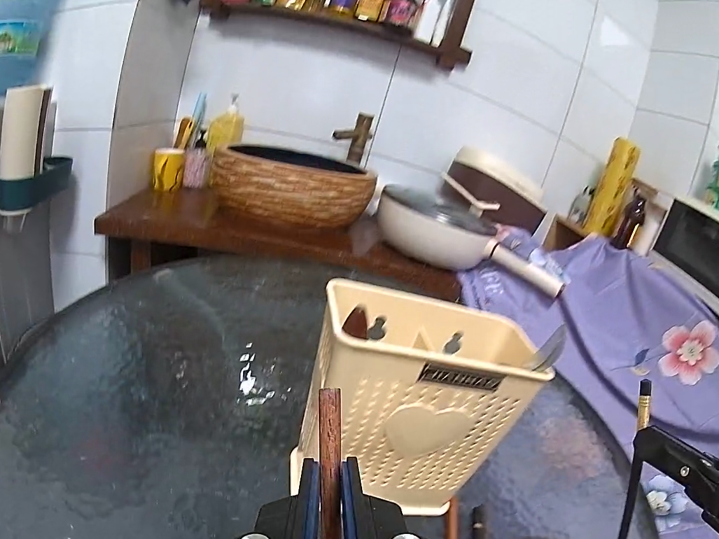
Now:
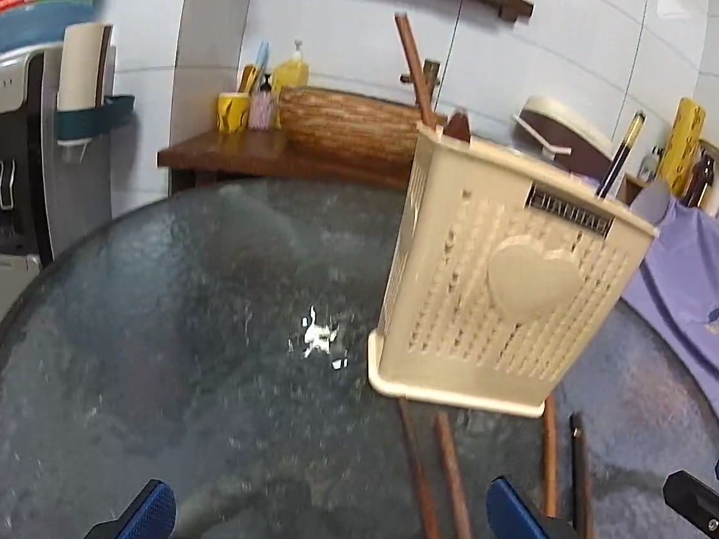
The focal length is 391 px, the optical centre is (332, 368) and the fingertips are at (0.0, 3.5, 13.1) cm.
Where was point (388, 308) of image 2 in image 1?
[305, 440]
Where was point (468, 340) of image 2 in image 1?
[373, 471]
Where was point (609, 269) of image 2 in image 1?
[500, 412]
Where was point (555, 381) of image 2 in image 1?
[456, 488]
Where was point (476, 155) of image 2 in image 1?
[372, 349]
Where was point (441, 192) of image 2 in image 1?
[342, 375]
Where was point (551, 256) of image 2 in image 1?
[442, 411]
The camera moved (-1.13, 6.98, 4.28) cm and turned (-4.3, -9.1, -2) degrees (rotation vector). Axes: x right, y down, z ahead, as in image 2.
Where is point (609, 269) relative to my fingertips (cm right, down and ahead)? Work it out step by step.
Match in image 1: (500, 412)
Lens distortion: too large to triangulate
Estimated depth ≈ 17.0 cm
Right of the camera ≈ 15.2 cm
Down from the camera ≈ -5.4 cm
From the fingertips = (right, down, depth) - fingertips = (15.2, -5.4, 17.0) - (0.0, 3.5, 13.1) = (15.2, -8.9, 3.9) cm
Is that point where the fingertips would close? no
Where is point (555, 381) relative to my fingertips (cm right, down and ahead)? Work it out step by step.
Match in image 1: (456, 488)
Lens distortion: too large to triangulate
Estimated depth ≈ 23.3 cm
Right of the camera ≈ 15.1 cm
Down from the camera ≈ 0.9 cm
From the fingertips = (right, down, depth) - fingertips = (15.1, 0.9, 23.3) - (0.0, 3.5, 13.1) = (15.1, -2.6, 10.2) cm
Is that point where the fingertips would close? no
